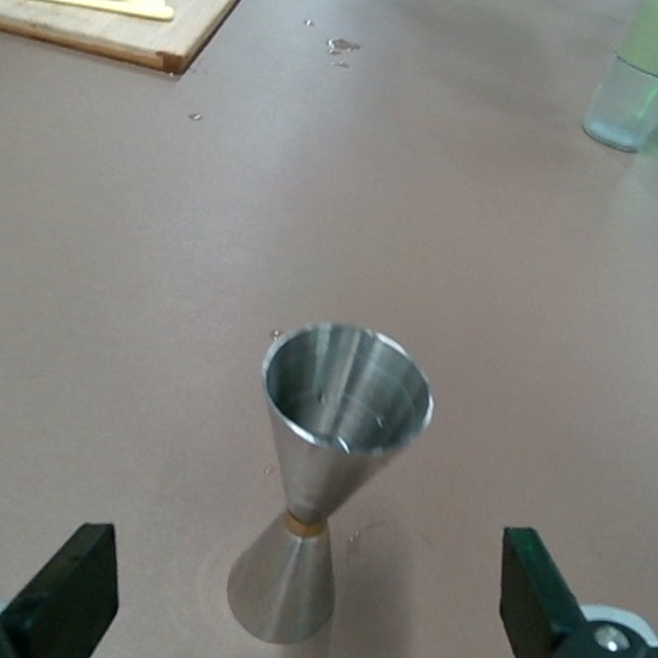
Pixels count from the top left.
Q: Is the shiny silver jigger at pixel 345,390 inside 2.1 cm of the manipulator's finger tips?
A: No
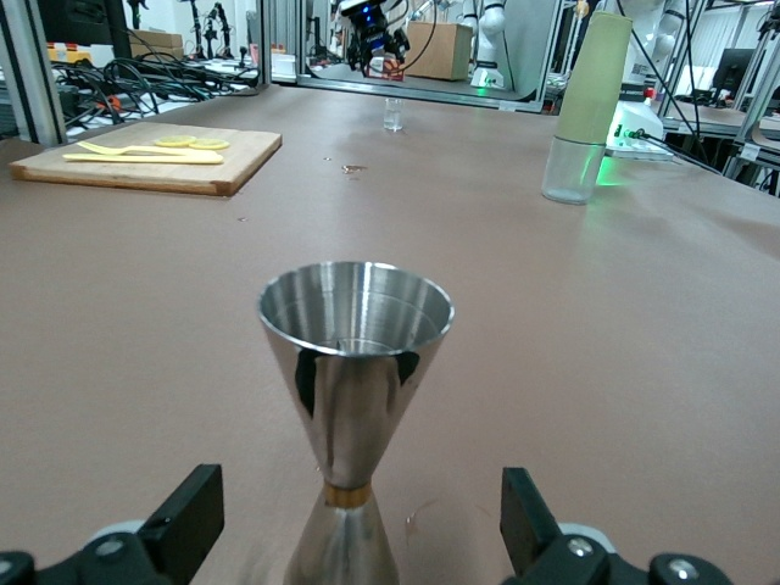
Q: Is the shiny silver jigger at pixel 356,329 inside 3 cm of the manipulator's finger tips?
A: No
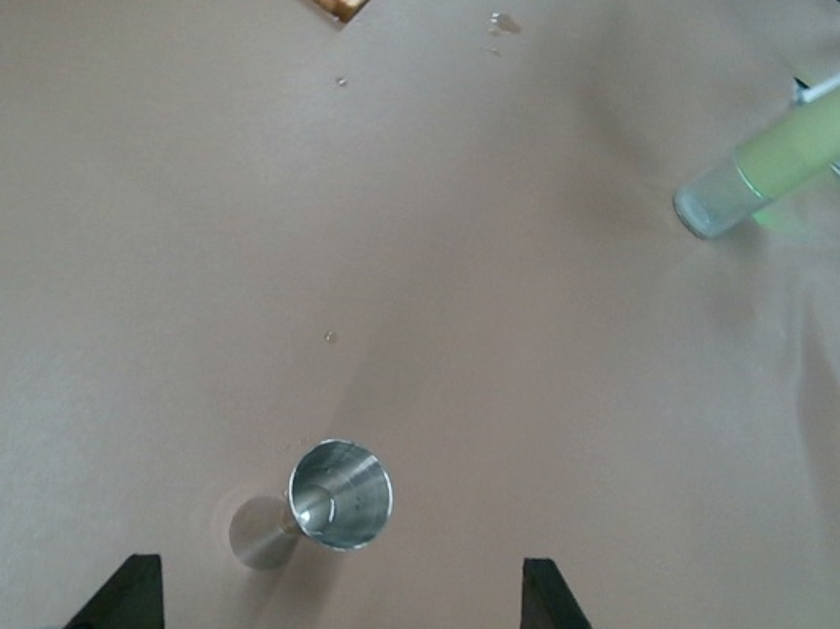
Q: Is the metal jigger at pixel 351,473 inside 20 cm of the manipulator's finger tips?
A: Yes
